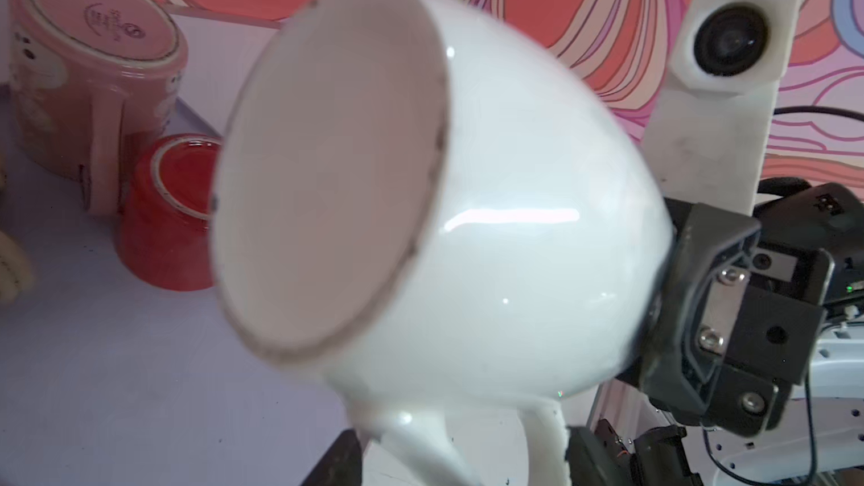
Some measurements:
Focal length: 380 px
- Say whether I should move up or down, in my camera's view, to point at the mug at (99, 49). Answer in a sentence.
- It has to go up to point at the mug at (99, 49).
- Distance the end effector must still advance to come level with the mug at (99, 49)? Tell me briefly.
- 19.8 cm in the pointing direction.
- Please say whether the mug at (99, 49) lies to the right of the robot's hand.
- no
